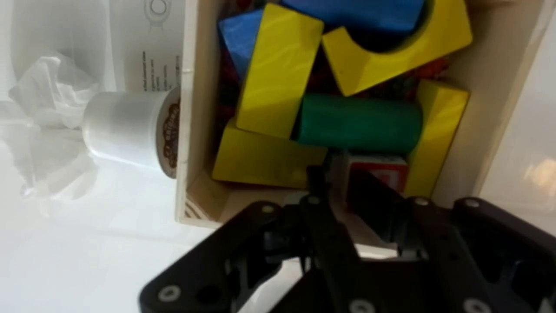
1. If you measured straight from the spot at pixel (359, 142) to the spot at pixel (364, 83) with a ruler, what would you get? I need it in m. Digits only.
0.027
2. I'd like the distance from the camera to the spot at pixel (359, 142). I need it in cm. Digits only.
15.0
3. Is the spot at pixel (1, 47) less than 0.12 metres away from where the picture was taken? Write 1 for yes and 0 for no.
0
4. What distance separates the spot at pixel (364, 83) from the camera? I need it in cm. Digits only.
14.2
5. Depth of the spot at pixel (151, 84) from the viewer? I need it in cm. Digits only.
19.9
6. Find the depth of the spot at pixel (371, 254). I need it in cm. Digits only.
14.5
